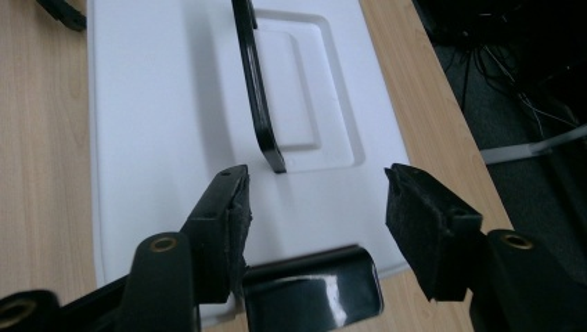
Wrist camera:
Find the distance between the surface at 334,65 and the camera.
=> Roughly 0.212m from the viewpoint.
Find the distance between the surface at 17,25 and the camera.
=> Roughly 0.280m from the viewpoint.
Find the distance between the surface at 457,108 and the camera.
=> Roughly 0.443m from the viewpoint.
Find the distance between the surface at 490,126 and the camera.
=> Roughly 1.391m from the viewpoint.
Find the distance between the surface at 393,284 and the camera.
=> Roughly 0.326m from the viewpoint.
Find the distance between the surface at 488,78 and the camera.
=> Roughly 1.487m from the viewpoint.
